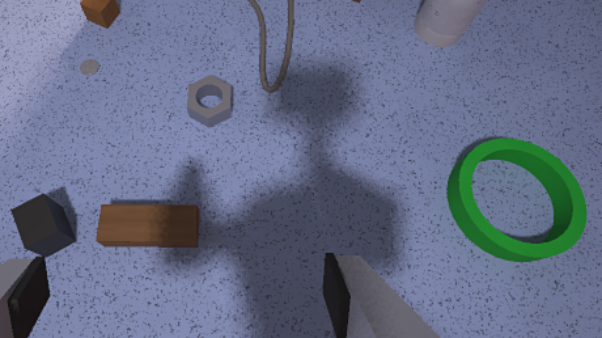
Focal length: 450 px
From the fingertips, the nearer of the block at <148, 225> and the coin at <89, 67> is the block.
Seen from the gripper's frame, the fingertips reach the block at <100, 7> by moving 11.0 cm to the left, 4.6 cm up and 35.1 cm forward.
In this image, the block at <43, 225> sits on the gripper's left.
Depth-wise, along the approach, the roll of tape at <550, 180> lies in front of the fingers by 22.5 cm.
